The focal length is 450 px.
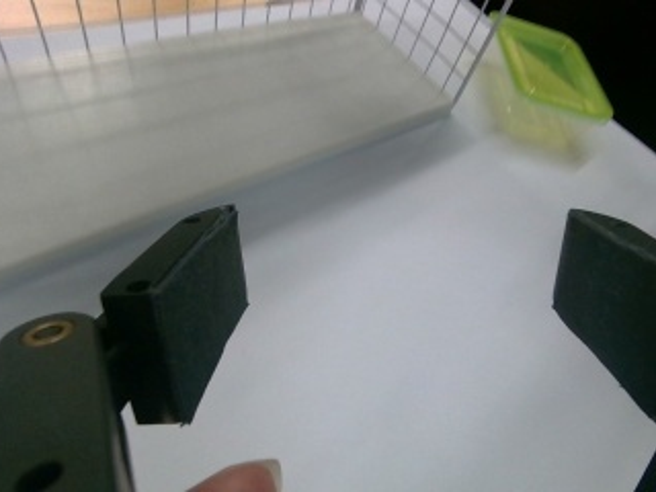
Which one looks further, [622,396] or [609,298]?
[622,396]

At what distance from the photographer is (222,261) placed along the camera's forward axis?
9.7cm

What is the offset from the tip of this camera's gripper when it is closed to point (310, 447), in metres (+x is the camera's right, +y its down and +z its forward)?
(-0.024, 0.108, 0.123)

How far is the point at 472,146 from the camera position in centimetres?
40.5

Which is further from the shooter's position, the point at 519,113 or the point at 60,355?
the point at 519,113

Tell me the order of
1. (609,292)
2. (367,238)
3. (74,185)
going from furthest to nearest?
(367,238), (74,185), (609,292)

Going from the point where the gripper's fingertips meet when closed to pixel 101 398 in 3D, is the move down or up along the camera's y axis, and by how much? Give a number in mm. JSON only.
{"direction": "down", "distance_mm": 24}

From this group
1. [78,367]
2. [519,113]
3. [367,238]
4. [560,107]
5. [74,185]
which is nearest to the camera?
[78,367]

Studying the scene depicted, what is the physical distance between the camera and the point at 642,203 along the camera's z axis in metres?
0.415

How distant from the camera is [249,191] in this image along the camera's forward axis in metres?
0.318

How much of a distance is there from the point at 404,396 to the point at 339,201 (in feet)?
0.480

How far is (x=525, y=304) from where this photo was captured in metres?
0.313

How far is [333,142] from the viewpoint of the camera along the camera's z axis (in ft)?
1.132

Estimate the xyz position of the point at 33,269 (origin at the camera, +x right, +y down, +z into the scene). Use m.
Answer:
(-0.156, 0.013, 0.252)

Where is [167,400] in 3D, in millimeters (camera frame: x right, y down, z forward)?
(-27, 27, 79)

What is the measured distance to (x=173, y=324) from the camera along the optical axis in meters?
0.078

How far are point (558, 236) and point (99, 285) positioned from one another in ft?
1.114

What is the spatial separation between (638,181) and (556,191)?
120 mm

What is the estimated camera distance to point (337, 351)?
264mm

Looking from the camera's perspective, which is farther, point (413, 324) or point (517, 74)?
point (517, 74)

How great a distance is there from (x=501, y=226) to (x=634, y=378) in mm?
290

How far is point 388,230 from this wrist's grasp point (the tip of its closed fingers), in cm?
22.1

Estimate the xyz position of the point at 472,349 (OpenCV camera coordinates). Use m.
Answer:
(0.095, 0.068, 0.283)

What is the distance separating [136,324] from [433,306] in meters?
0.245

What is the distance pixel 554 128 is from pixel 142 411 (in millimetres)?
491

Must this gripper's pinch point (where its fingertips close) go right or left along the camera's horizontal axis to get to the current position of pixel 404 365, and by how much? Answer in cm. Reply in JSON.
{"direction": "right", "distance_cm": 3.2}

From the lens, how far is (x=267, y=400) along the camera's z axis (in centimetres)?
23.9
